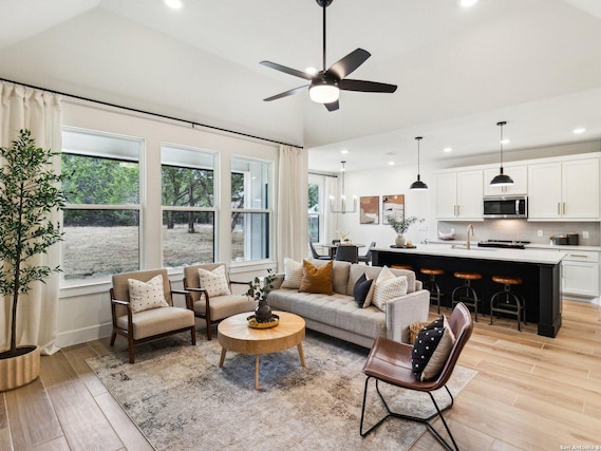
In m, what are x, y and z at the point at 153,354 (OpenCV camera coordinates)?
(-1.59, 1.40, 3.54)

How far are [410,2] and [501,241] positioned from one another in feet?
17.8

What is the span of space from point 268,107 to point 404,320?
4248 mm

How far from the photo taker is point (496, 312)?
4.56 metres

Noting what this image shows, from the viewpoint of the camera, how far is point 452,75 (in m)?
4.14

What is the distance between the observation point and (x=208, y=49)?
14.7ft

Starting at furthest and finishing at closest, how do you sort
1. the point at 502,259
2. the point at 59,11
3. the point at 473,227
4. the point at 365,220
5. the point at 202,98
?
the point at 365,220
the point at 473,227
the point at 202,98
the point at 502,259
the point at 59,11

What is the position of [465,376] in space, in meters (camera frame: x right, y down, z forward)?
(1.52, 1.39, 2.88)

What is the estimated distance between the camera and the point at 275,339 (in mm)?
2818

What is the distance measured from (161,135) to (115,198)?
1.04m

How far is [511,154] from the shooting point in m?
6.63

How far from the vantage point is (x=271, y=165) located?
6.00 metres

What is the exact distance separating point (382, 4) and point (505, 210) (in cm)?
493

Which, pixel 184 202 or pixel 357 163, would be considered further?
pixel 357 163

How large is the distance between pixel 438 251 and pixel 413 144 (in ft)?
7.96

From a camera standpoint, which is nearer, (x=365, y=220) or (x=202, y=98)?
(x=202, y=98)

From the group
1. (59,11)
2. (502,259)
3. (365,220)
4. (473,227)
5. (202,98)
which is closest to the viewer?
(59,11)

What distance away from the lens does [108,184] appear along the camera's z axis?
13.8 feet

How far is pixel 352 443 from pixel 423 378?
2.02 ft

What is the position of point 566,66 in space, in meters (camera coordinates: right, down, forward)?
(2.91, -1.75, 3.39)

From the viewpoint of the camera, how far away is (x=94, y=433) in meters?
2.25

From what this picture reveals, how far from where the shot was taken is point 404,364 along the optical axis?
91.5 inches

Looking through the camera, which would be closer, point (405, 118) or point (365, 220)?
point (405, 118)
